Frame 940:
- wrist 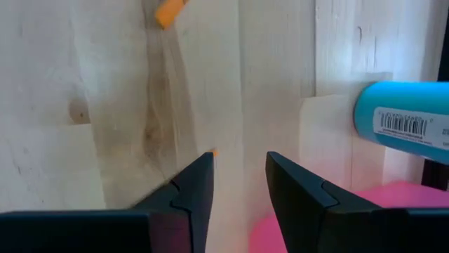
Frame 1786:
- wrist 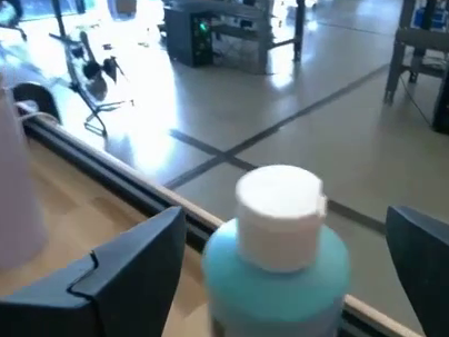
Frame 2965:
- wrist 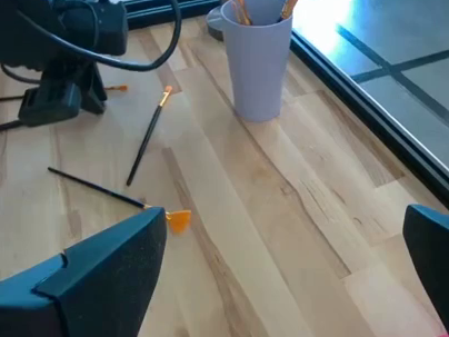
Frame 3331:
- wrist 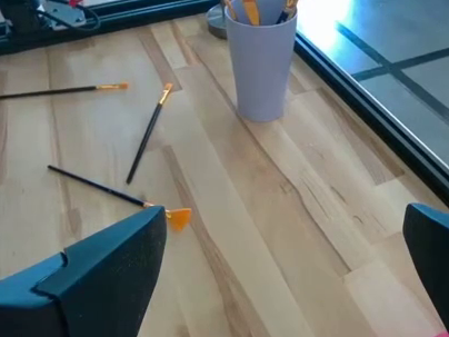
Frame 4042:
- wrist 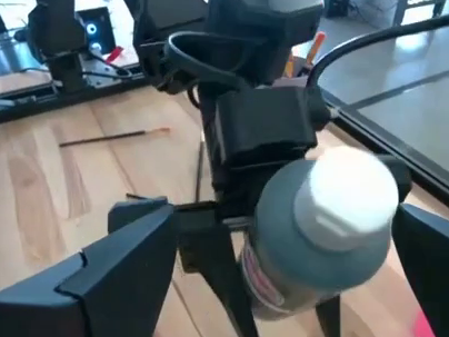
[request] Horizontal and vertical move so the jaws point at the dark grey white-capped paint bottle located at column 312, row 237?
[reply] right 0.6 cm and down 0.5 cm
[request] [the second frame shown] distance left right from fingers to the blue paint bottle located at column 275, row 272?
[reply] left 0.6 cm
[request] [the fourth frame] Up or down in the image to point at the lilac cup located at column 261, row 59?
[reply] up
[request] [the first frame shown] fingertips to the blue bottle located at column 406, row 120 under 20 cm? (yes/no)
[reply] yes
